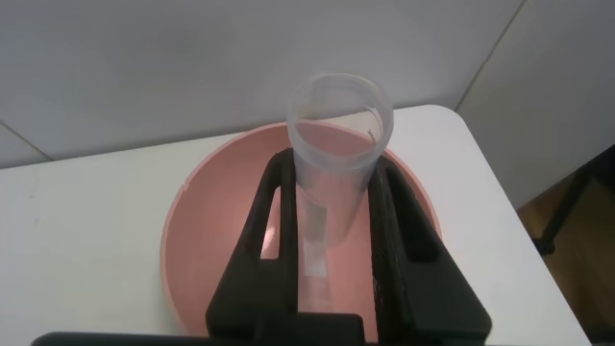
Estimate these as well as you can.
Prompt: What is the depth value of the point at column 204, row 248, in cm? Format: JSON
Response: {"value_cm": 19}

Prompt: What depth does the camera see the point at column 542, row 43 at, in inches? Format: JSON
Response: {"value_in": 10}

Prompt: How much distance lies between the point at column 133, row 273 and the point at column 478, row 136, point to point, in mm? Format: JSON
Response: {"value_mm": 386}

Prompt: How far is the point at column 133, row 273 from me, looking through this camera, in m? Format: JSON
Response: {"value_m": 0.22}

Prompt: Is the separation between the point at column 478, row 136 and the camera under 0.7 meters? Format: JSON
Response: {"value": true}

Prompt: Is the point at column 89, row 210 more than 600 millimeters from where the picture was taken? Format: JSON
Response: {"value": false}

